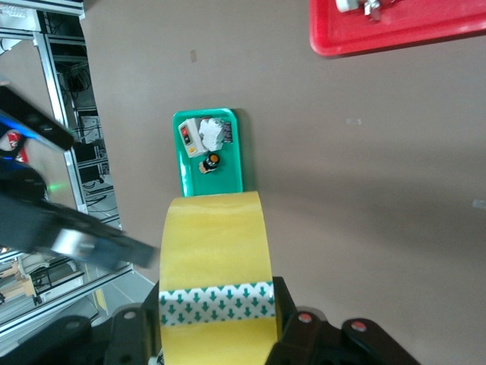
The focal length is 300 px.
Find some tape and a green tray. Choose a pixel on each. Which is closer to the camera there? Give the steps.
Tape: pixel (215, 258), depth ≈ 13.6 cm
Green tray: pixel (225, 180), depth ≈ 81.7 cm
Depths: 13.6 < 81.7
Answer: tape
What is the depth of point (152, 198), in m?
1.164
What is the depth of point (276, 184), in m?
0.714
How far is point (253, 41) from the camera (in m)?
0.656
